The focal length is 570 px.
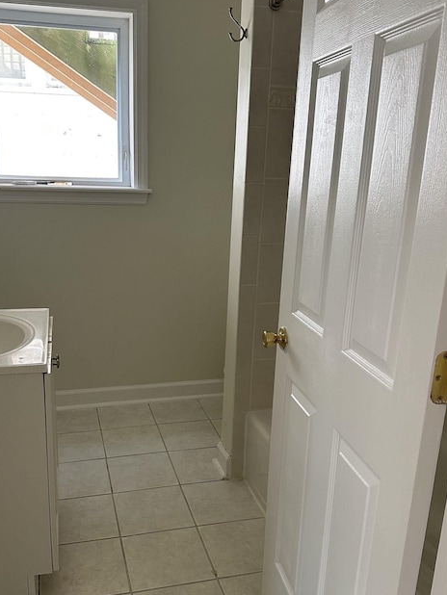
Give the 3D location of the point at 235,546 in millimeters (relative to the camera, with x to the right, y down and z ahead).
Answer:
(47, 950, 2106)

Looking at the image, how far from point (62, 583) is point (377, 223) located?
1598mm

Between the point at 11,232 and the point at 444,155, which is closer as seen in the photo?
the point at 444,155

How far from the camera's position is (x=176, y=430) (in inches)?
118

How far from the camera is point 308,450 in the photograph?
1.40 metres

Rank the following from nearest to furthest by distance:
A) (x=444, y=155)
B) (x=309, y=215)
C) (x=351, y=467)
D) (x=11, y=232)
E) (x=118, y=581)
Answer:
(x=444, y=155), (x=351, y=467), (x=309, y=215), (x=118, y=581), (x=11, y=232)

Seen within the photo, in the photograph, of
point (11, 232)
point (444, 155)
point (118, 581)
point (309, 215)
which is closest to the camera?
point (444, 155)

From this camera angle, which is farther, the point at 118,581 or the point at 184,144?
the point at 184,144

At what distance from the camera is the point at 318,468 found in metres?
1.34

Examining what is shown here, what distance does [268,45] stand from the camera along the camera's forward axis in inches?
88.1

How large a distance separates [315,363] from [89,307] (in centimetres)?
202

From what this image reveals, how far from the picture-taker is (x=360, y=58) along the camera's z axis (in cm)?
116

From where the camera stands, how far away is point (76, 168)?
304cm

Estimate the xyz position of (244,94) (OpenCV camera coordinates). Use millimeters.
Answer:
(80, -802, 2315)

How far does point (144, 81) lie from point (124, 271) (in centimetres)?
99

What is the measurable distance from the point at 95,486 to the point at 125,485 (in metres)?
0.13

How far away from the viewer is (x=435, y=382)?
0.90 metres

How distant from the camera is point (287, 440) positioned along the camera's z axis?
1.55 m

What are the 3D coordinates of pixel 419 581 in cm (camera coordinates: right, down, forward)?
(44, 64, 125)

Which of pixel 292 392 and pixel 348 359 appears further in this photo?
pixel 292 392

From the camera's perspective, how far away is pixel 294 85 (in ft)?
7.55

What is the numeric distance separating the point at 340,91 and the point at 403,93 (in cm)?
27

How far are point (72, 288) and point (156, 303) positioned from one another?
48 cm
